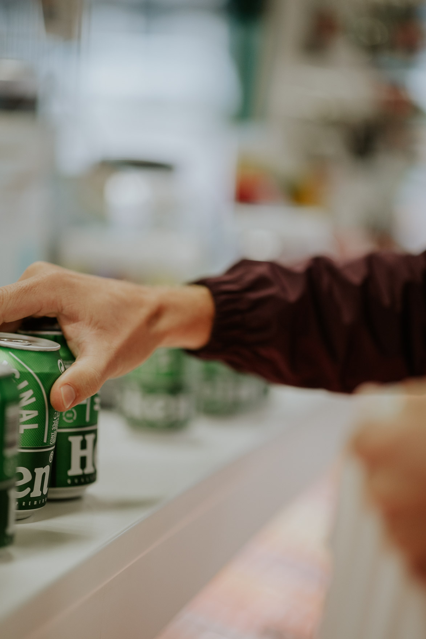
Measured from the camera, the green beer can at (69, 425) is 0.61 meters away.
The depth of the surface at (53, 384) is 0.57 meters.
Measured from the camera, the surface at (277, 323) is 0.78 meters away.
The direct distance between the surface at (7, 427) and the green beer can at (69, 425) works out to 0.11 meters.
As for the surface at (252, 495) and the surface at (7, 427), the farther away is the surface at (252, 495).
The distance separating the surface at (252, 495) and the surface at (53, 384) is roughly 0.32 meters.
